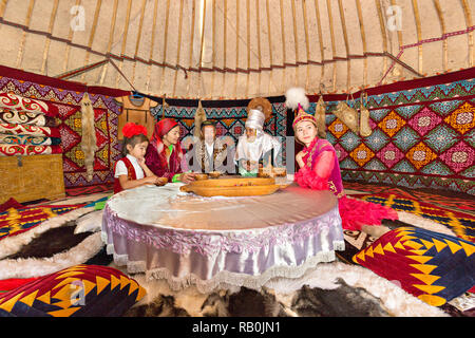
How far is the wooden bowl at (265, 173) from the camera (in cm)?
219.1
